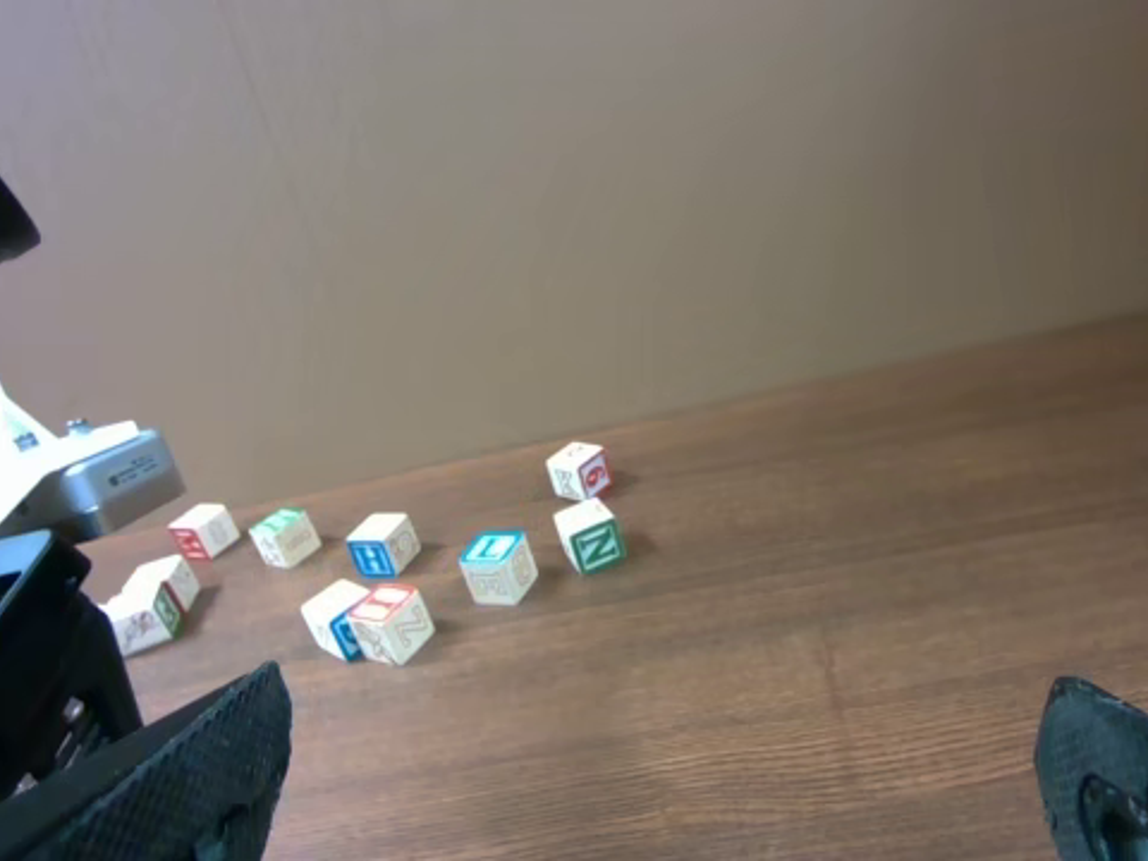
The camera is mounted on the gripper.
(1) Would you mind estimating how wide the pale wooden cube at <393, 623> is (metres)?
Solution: 0.043 metres, roughly.
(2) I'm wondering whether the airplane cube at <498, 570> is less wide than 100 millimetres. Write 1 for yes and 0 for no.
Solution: 1
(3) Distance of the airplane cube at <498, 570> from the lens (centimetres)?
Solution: Roughly 43.6 centimetres.
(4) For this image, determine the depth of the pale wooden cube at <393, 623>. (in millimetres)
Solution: The camera is 412 millimetres from the pale wooden cube at <393, 623>.
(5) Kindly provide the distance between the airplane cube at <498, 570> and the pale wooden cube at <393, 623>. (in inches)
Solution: Estimated: 2.4 inches.
